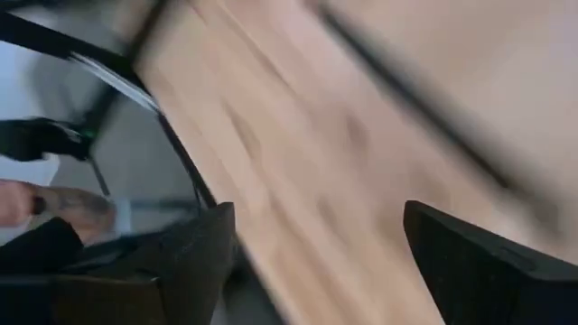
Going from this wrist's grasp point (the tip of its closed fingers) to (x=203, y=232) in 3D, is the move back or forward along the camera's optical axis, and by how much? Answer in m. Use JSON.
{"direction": "back", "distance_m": 0.032}

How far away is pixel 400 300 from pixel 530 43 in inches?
11.95

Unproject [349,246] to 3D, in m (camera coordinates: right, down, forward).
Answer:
(0.071, 0.106, 0.370)

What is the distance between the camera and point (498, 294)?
0.06 metres

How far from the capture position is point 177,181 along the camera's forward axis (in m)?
0.56

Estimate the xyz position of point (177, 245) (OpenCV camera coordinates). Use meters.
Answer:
(-0.028, 0.020, 0.070)

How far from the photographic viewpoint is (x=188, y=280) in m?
0.07

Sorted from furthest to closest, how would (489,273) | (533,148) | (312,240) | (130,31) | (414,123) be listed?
(130,31)
(312,240)
(414,123)
(533,148)
(489,273)

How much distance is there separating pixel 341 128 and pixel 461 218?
0.17 metres

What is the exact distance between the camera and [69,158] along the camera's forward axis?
68.0cm

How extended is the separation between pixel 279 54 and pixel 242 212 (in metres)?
0.25

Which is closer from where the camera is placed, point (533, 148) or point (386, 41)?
point (533, 148)

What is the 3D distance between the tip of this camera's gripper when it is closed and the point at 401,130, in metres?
0.27

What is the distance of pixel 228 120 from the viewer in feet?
1.61

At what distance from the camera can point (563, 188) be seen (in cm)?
26.9

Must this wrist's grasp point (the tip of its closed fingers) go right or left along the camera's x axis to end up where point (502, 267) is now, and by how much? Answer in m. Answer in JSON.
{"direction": "right", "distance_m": 0.034}

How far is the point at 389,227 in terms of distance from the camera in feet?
1.14

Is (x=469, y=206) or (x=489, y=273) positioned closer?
(x=489, y=273)

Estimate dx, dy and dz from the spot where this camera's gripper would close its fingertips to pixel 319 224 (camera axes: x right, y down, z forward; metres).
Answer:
(0.023, 0.065, 0.284)

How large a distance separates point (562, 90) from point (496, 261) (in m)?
0.31

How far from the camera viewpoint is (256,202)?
0.45 metres

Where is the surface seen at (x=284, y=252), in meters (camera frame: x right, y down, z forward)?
(-0.014, 0.129, 0.418)

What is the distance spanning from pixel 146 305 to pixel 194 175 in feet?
1.62

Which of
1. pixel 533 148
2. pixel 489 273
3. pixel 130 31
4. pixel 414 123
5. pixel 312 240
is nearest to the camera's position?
pixel 489 273

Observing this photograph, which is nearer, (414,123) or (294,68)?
(414,123)

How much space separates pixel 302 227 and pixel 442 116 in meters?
0.23

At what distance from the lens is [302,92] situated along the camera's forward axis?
419 mm
